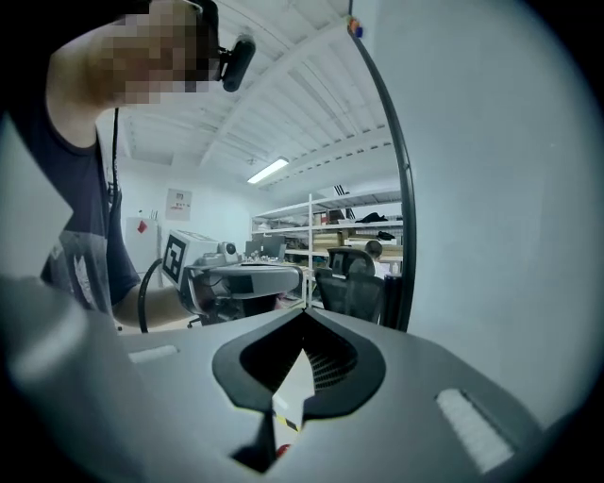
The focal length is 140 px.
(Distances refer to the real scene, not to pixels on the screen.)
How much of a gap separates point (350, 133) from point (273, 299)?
2.512 m

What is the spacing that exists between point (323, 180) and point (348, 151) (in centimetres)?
84.0

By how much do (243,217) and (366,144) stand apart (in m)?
2.962

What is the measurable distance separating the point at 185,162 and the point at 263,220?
7.386ft

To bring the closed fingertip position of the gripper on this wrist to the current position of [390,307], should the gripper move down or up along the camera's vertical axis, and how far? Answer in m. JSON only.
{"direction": "down", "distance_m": 0.024}

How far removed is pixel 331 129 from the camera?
1.778 meters

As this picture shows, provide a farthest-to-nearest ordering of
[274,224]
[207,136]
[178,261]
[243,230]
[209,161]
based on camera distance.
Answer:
[274,224]
[243,230]
[209,161]
[207,136]
[178,261]

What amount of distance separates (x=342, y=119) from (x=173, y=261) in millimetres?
2307

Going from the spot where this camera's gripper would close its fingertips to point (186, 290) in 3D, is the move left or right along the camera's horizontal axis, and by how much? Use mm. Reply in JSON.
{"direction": "left", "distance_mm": 134}

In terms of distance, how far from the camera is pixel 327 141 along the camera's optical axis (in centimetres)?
208.1

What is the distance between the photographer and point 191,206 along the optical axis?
228.2 cm

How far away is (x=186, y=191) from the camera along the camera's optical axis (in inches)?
86.21

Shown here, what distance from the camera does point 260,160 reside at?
2.622 metres

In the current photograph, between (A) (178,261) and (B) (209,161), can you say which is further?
(B) (209,161)

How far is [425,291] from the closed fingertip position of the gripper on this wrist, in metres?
0.125

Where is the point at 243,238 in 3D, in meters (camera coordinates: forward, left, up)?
(3.303, 1.440, 0.072)

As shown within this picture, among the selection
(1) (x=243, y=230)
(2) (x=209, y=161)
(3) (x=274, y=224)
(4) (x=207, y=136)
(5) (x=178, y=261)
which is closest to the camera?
(5) (x=178, y=261)

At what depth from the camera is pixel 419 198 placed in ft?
0.389

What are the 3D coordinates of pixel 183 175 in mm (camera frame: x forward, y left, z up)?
(2123, 2302, 1254)

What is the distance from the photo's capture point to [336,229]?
82.04 inches

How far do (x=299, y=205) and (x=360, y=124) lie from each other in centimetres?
157.5

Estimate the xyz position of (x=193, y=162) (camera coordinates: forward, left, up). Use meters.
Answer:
(2.246, 2.207, 1.583)

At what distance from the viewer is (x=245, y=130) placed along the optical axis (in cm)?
175.3

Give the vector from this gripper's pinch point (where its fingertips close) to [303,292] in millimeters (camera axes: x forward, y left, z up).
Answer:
(2156, -5, -797)

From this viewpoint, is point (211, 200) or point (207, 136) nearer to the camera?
point (207, 136)

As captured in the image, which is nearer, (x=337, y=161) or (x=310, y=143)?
(x=310, y=143)

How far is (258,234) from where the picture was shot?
356.0 centimetres
